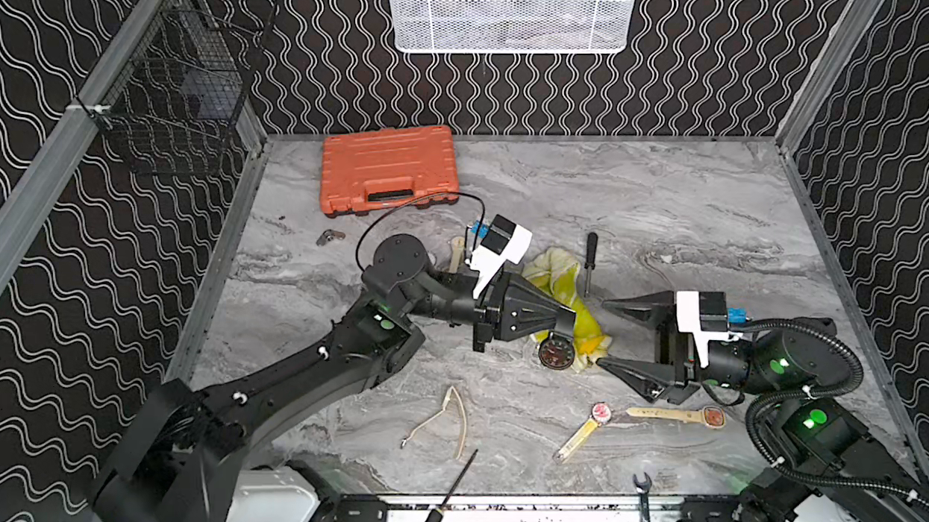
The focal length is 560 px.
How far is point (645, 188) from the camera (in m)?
1.154
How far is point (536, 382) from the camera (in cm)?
89.5
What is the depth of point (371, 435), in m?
0.847
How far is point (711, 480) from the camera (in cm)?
81.0
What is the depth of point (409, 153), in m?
1.150
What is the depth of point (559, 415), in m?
0.862
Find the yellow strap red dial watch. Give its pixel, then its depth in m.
(601, 413), 0.857 m
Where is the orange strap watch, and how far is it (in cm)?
(710, 417), 84.6 cm
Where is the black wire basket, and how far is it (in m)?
(172, 95), 0.960 m
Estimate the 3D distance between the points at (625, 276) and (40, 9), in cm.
94.1
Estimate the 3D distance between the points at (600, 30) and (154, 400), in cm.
77.7
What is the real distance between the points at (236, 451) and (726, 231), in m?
0.935
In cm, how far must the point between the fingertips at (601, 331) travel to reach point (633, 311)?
5.6
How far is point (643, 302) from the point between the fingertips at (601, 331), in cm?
5.8
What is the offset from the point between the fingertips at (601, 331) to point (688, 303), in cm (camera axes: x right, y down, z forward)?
7.0, -4.7, -7.9
